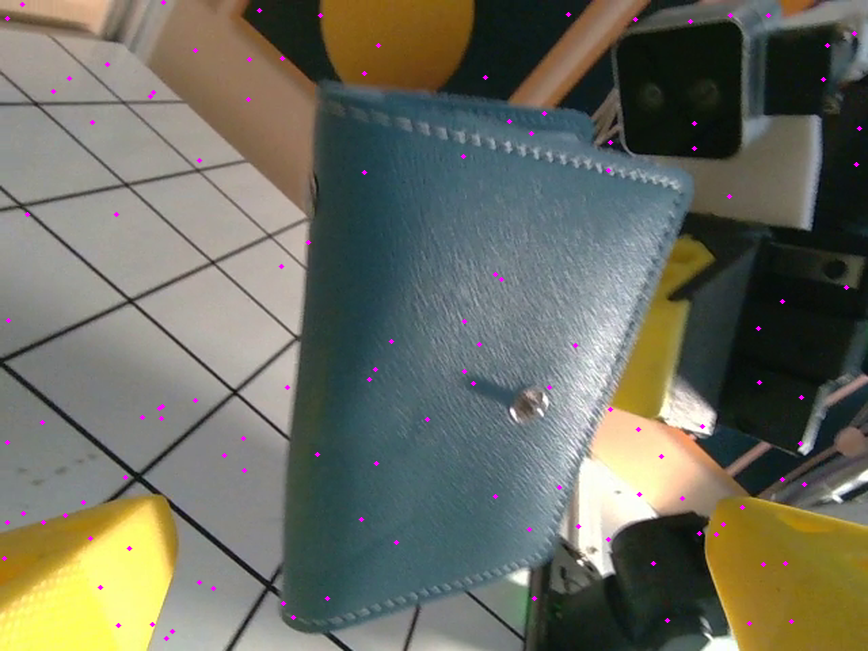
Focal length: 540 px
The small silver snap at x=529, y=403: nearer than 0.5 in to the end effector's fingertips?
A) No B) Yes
A
